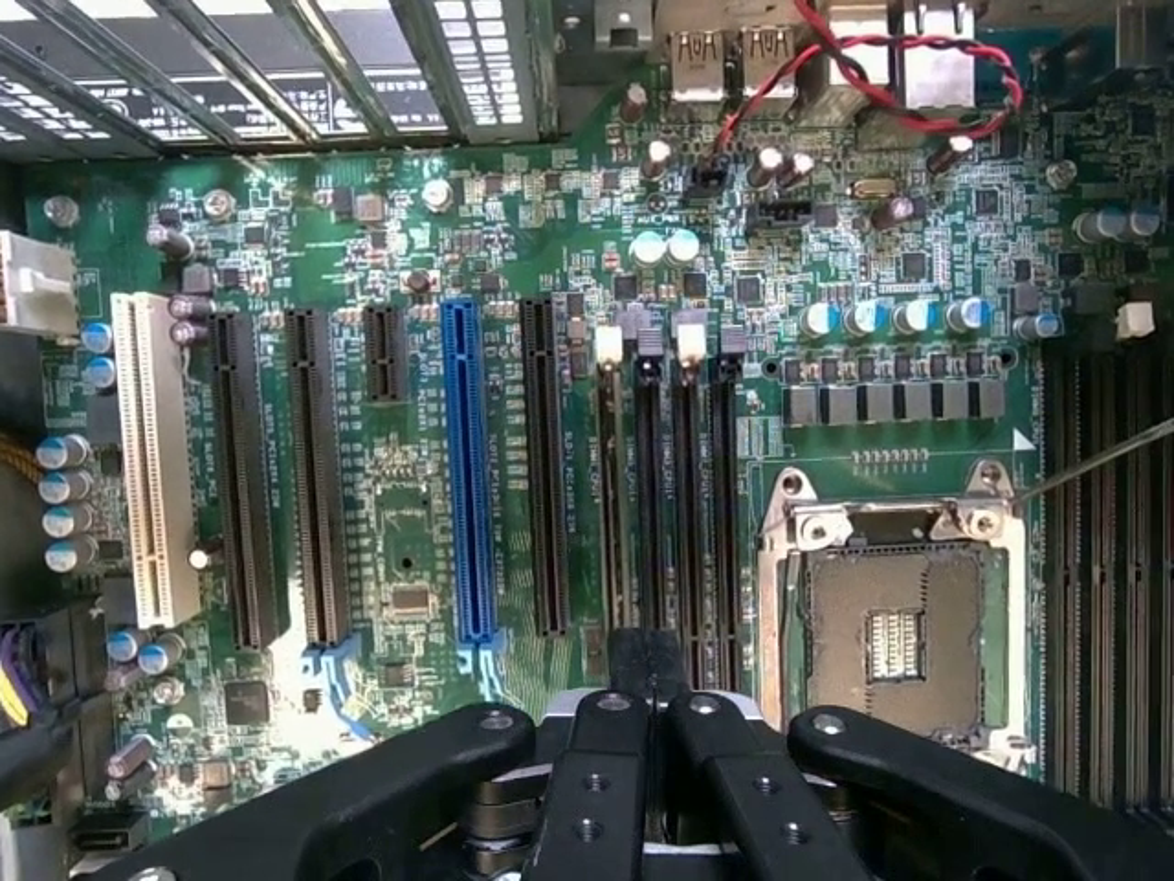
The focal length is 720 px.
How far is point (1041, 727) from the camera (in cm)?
20.8
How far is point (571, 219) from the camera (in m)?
0.197
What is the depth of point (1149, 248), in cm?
20.1
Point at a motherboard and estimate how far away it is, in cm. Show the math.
Pixel: (430, 421)
Opposite edges: (88, 475), (1042, 410)
Span in the image = sqrt((1042 - 88)^2 + (475 - 410)^2) = 956 px
Physical span: about 26.6 cm
Depth = focal length * physical span / span in the image = 720 * 26.6 / 956 = 20.0 cm
